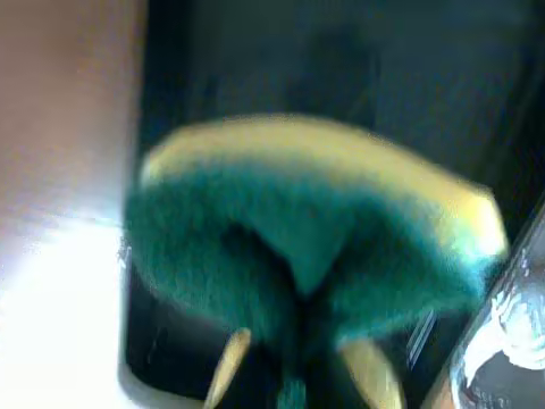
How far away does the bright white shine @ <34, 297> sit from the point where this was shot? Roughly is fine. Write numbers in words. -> twenty-eight centimetres
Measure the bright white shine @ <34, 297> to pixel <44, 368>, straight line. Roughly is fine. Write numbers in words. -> seven centimetres
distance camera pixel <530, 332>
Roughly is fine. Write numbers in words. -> twenty-three centimetres
